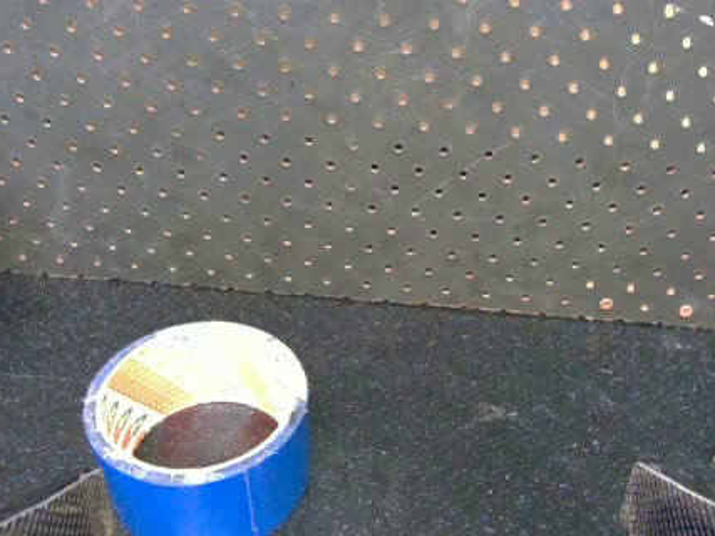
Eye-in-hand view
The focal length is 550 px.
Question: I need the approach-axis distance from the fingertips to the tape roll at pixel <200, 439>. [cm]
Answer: 11.4cm

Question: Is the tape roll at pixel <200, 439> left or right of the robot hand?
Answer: Left

